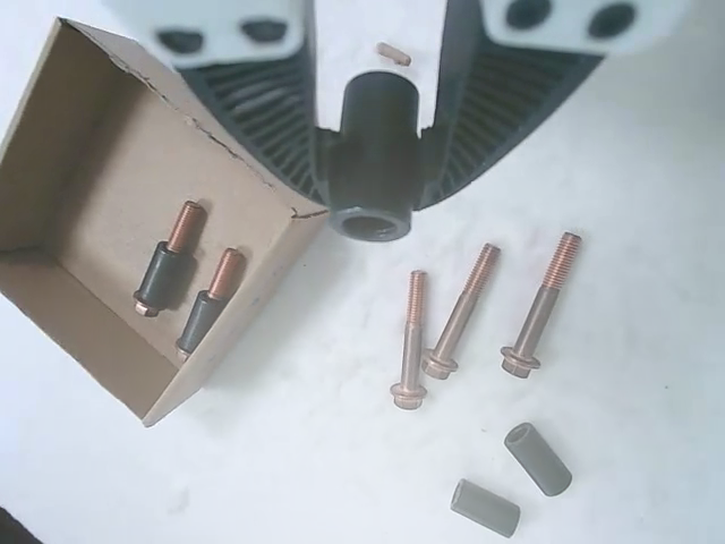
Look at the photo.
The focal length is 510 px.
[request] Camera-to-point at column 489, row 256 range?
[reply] 26 centimeters
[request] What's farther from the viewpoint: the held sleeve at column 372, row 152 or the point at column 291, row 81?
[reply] the held sleeve at column 372, row 152
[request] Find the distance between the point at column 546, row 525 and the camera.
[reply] 28 centimeters
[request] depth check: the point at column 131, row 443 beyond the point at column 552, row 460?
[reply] yes
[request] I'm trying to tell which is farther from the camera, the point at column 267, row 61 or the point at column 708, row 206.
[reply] the point at column 708, row 206
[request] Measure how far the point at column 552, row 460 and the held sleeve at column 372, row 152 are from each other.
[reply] 21 centimeters
